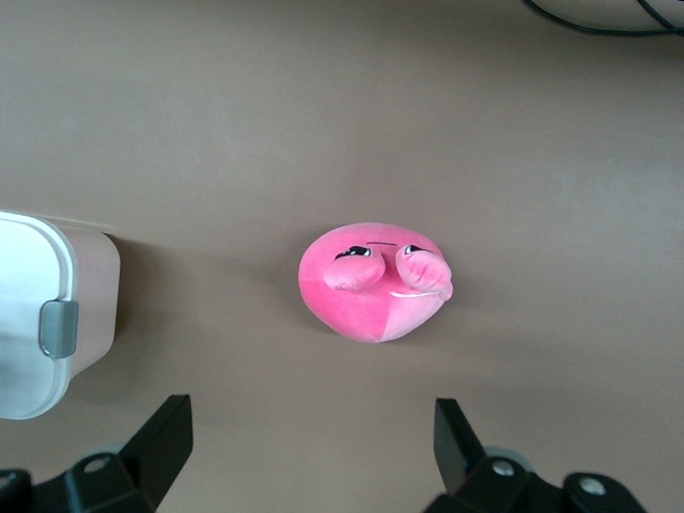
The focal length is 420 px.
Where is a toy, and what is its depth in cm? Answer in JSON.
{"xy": [374, 278], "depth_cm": 40.4}
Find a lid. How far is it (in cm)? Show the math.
Pixel: (39, 307)
Edge pixels: (39, 219), (39, 414)
Size in pixels = 414 - 219 = 195 px
Real size ≈ 22.1 cm
Distance from the camera = focal length * real size / size in pixels = 420 * 22.1 / 195 = 47.6 cm
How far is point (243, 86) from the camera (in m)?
0.57
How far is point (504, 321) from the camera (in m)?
0.58
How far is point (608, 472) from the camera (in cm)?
59.9
